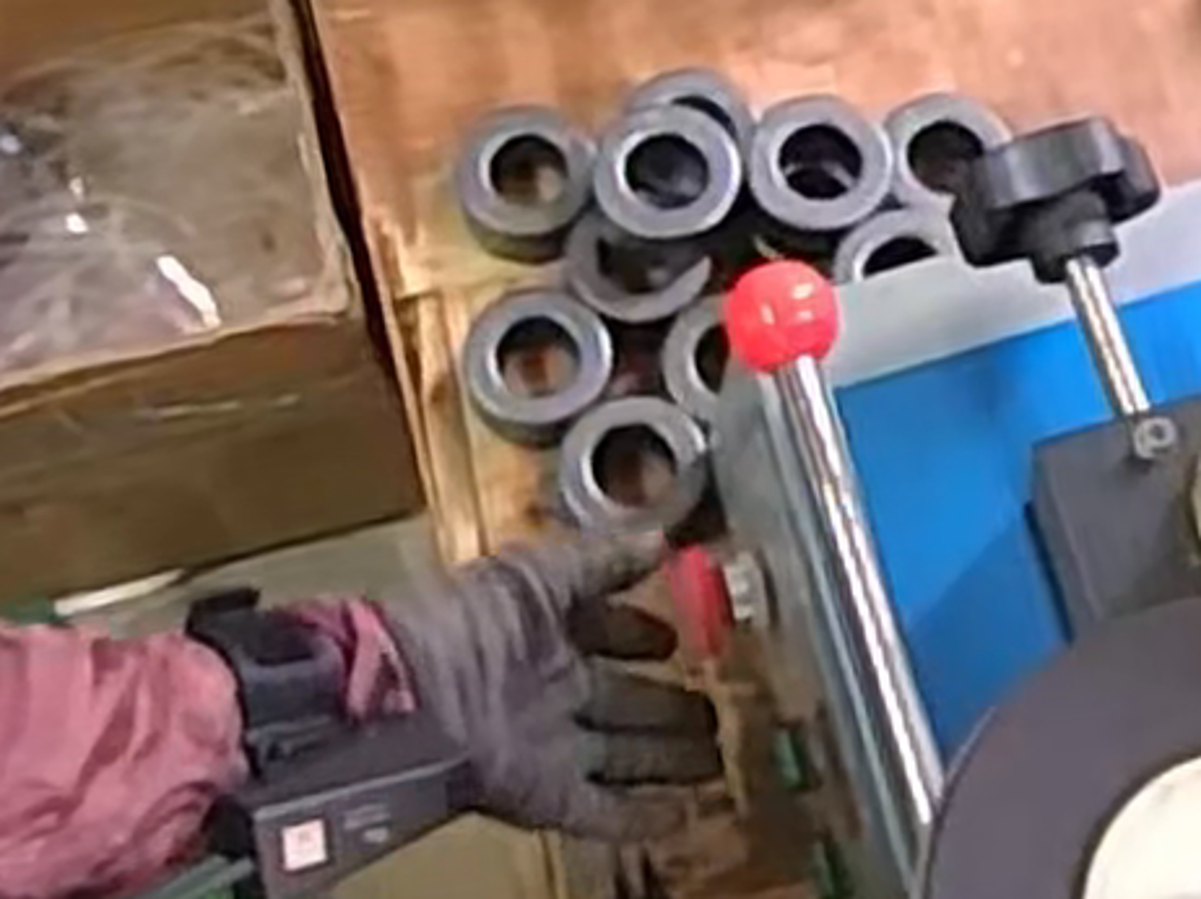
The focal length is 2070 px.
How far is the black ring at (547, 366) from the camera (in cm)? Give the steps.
Opposite edges: (535, 286), (535, 448)
Actual size ≈ 7.0 cm
Apparent size = 448 - 286 = 162 px
Distance = focal length * actual size / apparent size = 2070 * 7.0 / 162 = 89.4 cm
